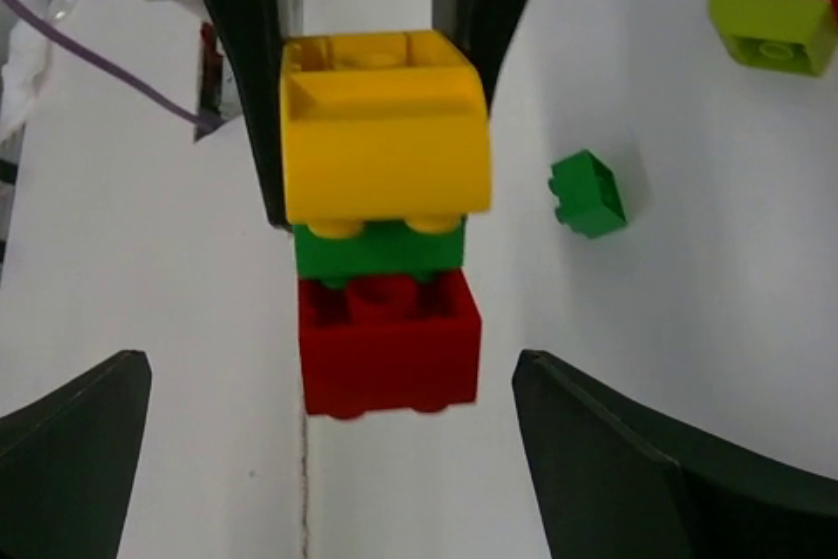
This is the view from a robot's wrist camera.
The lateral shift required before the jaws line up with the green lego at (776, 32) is 7.1in to the right.
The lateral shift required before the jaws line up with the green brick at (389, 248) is 0.4in to the right.
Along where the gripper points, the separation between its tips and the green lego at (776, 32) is 6.8in.
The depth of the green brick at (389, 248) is 4.5in.
